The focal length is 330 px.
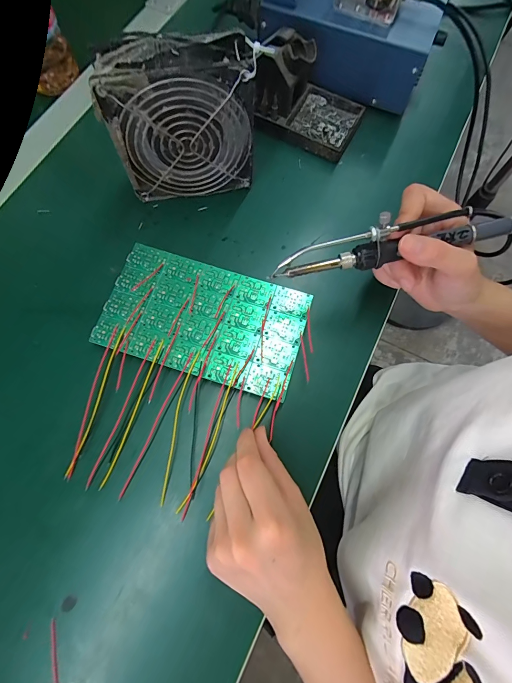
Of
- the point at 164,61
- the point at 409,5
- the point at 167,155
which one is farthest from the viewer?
the point at 409,5

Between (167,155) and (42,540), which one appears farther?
(167,155)

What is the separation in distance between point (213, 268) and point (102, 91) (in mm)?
150

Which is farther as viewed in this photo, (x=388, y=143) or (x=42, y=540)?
(x=388, y=143)

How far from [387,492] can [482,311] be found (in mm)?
178

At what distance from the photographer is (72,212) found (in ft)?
1.121

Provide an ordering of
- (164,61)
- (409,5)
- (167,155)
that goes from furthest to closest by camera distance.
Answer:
(409,5) → (167,155) → (164,61)

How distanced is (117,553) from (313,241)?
321 millimetres

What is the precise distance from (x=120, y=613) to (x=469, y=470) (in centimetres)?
25.5

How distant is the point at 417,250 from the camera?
0.242 meters

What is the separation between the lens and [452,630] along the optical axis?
0.160m

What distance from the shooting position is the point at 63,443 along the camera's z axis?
0.267m

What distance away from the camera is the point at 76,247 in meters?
0.330

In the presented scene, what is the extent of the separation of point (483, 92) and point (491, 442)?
1.486 ft

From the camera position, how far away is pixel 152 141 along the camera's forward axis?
0.281 m

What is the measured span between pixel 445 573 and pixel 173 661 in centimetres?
20.3

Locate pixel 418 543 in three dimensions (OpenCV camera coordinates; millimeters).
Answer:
(93, 115, 189)

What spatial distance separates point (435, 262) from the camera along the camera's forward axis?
0.243 m

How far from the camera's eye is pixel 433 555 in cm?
17.5

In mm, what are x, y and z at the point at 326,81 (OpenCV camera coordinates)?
(87, -322, 410)

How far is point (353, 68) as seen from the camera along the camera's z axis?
37.9cm

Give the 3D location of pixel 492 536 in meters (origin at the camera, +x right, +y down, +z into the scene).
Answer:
(0.118, 0.097, 0.164)

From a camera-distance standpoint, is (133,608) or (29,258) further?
(29,258)
